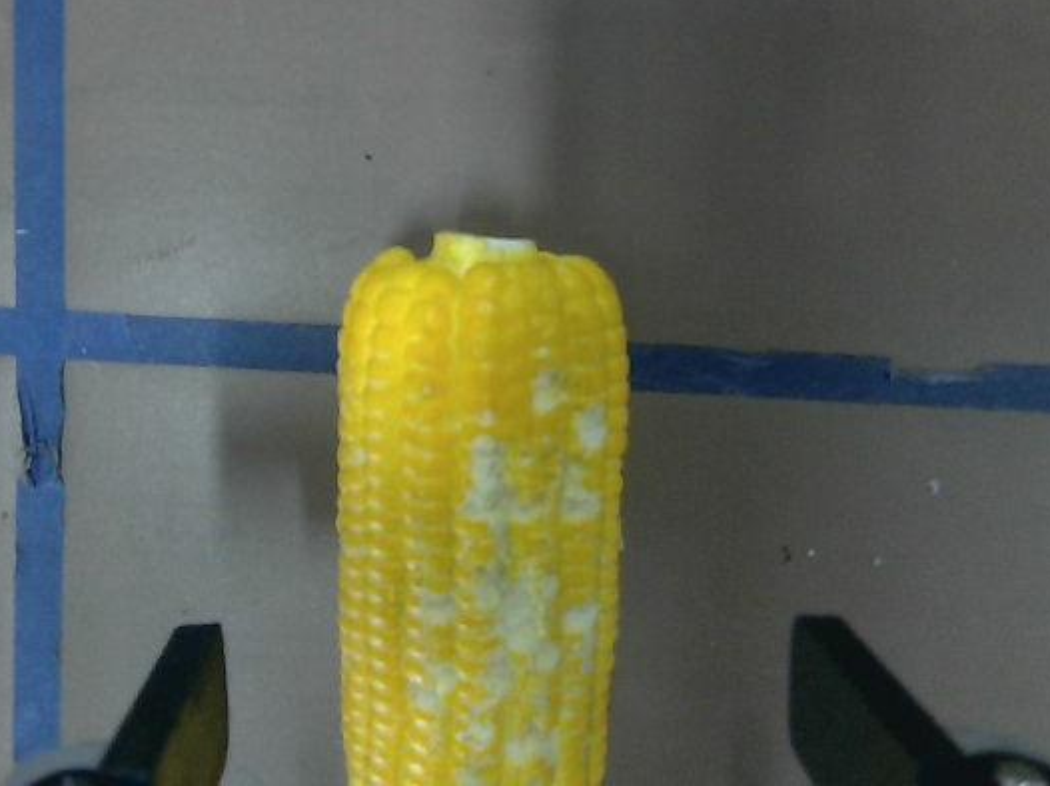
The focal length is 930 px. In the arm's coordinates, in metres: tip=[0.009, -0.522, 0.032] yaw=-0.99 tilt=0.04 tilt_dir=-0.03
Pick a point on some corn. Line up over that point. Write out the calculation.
Corn: at (484, 348)
Where the gripper would land: (500, 642)
Error right in the picture ≈ -0.002 m
Error up in the picture ≈ 0.053 m
Picture right, in the arm's axes = (cos(yaw), sin(yaw)) = (cos(-0.99), sin(-0.99)) = (0.549, -0.836)
Picture up, in the arm's axes = (-sin(yaw), cos(yaw)) = (0.836, 0.549)
Move = error right * picture right + error up * picture up = -0.002 * (0.549, -0.836) + 0.053 * (0.836, 0.549) = (0.043, 0.031) m
Target = tip + move = (0.009, -0.522) + (0.043, 0.031) = (0.052, -0.491) m
Length of the move = sqrt(0.043^2 + 0.031^2) = 0.053 m
Lined up before moving (within 0.02 m)? 0.053 >= 0.02, so no
